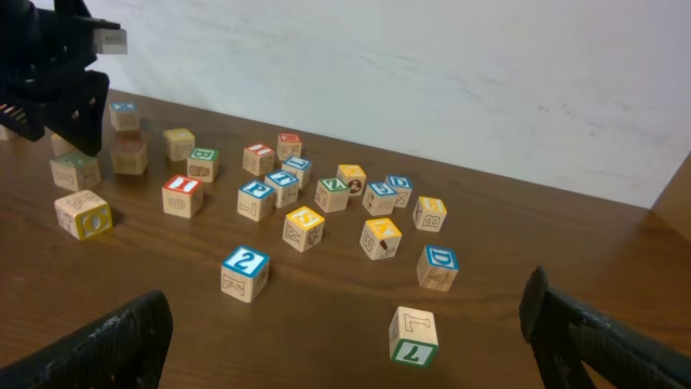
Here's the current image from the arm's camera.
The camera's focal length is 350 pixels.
The distance separating the yellow-faced cube at column 380, row 241 from the fingertips is 26 centimetres.
